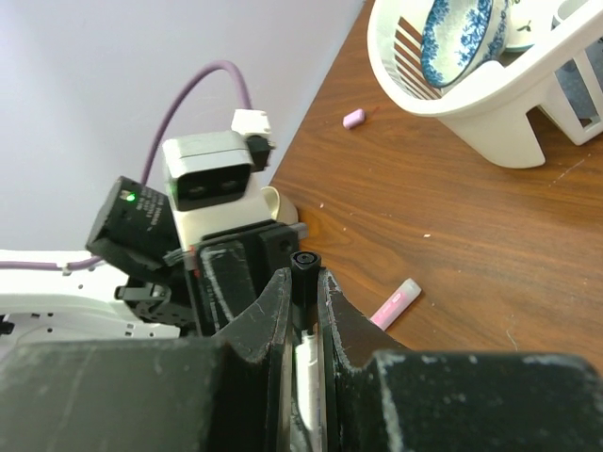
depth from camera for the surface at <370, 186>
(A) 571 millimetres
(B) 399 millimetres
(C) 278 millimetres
(A)
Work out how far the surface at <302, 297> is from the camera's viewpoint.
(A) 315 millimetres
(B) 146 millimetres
(B)
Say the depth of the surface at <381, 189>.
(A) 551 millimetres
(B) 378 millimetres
(A)
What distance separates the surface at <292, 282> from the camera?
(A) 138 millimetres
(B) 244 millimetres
(A)
